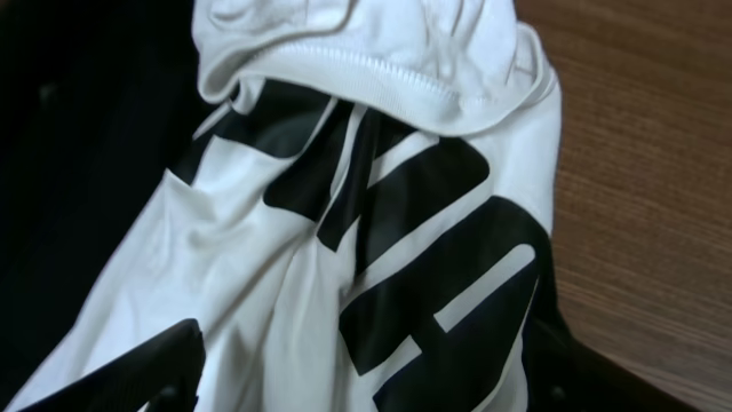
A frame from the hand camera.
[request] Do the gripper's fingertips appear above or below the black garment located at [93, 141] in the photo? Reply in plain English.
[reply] The gripper's fingertips appear below the black garment located at [93, 141] in the photo.
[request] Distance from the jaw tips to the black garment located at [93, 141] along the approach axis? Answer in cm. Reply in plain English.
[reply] In the pointing direction, the distance still to close between the jaws and the black garment located at [93, 141] is 7.8 centimeters.
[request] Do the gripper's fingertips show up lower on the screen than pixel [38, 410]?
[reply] No.
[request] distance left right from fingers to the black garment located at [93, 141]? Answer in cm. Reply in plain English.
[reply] Measured left/right from the fingertips, the black garment located at [93, 141] sits 11.3 centimeters to the left.
